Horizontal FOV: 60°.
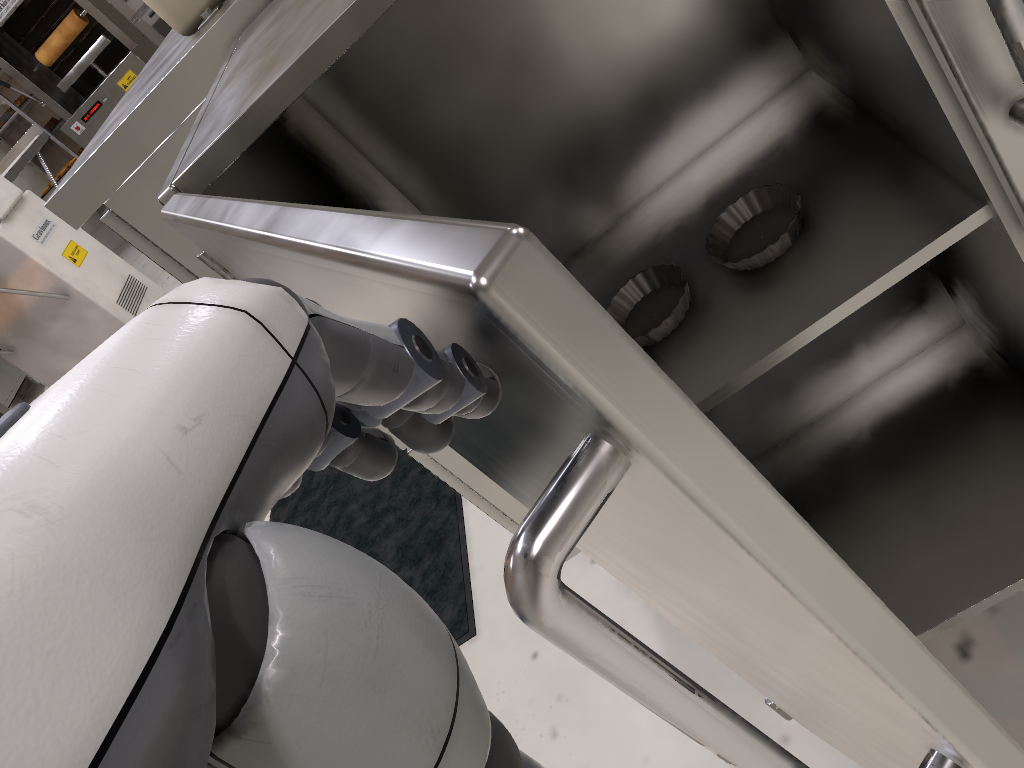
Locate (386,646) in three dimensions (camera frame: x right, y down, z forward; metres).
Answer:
(-0.014, 0.030, 0.101)

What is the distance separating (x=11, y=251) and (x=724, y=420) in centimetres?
326.6

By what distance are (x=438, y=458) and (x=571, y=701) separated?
0.42 metres

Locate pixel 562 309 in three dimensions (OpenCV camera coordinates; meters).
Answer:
(0.010, -0.015, 0.177)

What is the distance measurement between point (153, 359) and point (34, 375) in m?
4.14

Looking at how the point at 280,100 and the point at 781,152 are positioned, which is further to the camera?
the point at 781,152

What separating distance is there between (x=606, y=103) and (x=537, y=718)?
84.6 centimetres

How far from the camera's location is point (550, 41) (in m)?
0.77

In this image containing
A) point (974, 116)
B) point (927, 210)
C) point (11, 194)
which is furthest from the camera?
point (11, 194)

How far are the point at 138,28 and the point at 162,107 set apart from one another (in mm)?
5048

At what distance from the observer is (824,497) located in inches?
39.21

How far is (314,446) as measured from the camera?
126mm

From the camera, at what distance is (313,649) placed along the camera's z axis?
95mm

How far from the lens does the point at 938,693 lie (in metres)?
0.28

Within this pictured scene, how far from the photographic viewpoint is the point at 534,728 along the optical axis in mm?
1228

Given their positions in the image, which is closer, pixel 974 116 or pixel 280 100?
pixel 280 100

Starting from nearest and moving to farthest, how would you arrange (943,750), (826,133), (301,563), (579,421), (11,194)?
(301,563) < (579,421) < (943,750) < (826,133) < (11,194)

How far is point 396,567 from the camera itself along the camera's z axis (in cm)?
167.7

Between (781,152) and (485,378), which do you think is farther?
(781,152)

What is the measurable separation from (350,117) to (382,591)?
742 mm

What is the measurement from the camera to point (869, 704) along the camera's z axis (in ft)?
1.11

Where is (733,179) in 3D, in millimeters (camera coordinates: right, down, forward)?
(198, -183, 788)

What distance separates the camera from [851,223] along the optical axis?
0.65m
